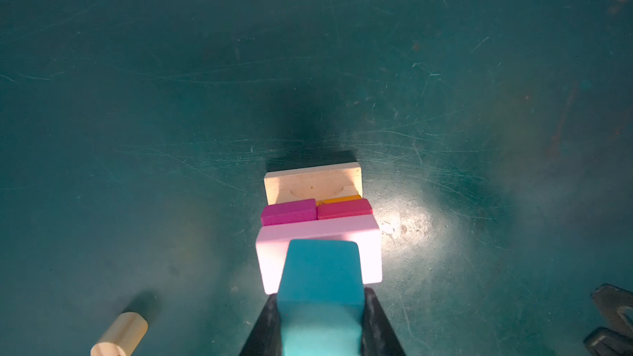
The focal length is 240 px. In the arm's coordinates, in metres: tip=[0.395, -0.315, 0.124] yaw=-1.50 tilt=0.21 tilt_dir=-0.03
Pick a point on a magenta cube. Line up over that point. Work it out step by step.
Magenta cube: pixel (289, 213)
Spot straight below the gripper: (315, 302)
Gap right in the picture: about -0.013 m
Gap up in the picture: about 0.017 m
Picture right, in the arm's axes = (cos(yaw), sin(yaw)) = (cos(-1.50), sin(-1.50)) = (0.071, -0.997)
Picture up, in the arm's axes = (-sin(yaw), cos(yaw)) = (0.997, 0.071)
Move = gap right * picture right + gap up * picture up = -0.013 * (0.071, -0.997) + 0.017 * (0.997, 0.071) = (0.016, 0.014) m
Goal = tip + move = (0.395, -0.315) + (0.016, 0.014) = (0.411, -0.301) m
Distance to move = sqrt(0.016^2 + 0.014^2) = 0.021 m
Lined up to begin with (within 0.02 m)? 0.021 >= 0.02, so no
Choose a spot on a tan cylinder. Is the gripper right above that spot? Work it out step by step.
Tan cylinder: pixel (120, 335)
Spot straight below the gripper: (315, 302)
Gap right in the picture: about -0.171 m
Gap up in the picture: about -0.117 m
Picture right, in the arm's axes = (cos(yaw), sin(yaw)) = (cos(-1.50), sin(-1.50)) = (0.071, -0.997)
Picture up, in the arm's axes = (-sin(yaw), cos(yaw)) = (0.997, 0.071)
Move = gap right * picture right + gap up * picture up = -0.171 * (0.071, -0.997) + (-0.117) * (0.997, 0.071) = (-0.129, 0.162) m
Goal = tip + move = (0.395, -0.315) + (-0.129, 0.162) = (0.266, -0.153) m
Distance to move = sqrt((-0.129)^2 + 0.162^2) = 0.207 m
Lined up (within 0.02 m)? 0.207 >= 0.02, so no
